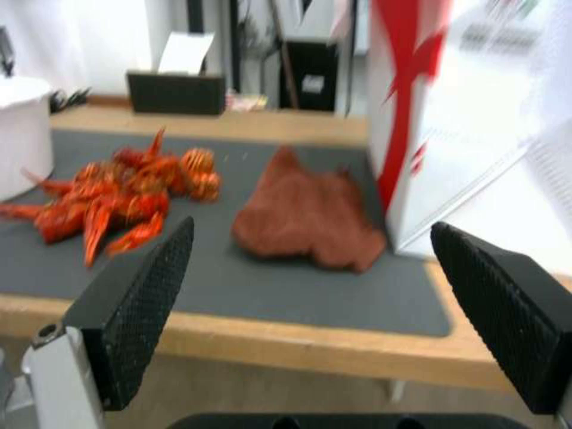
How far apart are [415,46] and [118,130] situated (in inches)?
24.06

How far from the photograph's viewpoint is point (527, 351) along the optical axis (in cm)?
7.5

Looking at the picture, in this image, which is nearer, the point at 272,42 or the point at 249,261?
the point at 249,261

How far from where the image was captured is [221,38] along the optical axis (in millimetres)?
1249

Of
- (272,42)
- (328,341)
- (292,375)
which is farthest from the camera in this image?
(272,42)

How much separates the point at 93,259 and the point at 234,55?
120.6cm

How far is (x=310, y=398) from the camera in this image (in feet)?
3.414

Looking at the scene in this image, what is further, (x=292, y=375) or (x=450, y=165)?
(x=292, y=375)

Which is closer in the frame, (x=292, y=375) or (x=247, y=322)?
(x=247, y=322)

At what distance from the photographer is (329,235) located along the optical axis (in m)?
0.282

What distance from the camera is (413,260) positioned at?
29.7 centimetres

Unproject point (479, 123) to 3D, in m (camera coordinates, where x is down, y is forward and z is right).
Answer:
(-0.061, 0.251, 0.168)

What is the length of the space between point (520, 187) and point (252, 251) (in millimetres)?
249

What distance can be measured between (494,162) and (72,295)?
1.243 feet

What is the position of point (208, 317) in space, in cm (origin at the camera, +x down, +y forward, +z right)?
(6.1, 23.1, -6.2)

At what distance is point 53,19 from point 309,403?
1174 millimetres

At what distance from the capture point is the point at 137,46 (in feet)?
2.612

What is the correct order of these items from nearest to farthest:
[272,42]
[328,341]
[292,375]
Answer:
1. [328,341]
2. [292,375]
3. [272,42]

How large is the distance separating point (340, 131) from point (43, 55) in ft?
2.797

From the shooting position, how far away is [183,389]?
3.453 ft

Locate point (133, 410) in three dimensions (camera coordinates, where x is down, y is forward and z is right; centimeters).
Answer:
(50.4, 100.0, -52.6)

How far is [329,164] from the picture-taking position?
1.682 ft

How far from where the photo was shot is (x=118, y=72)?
2.695 ft
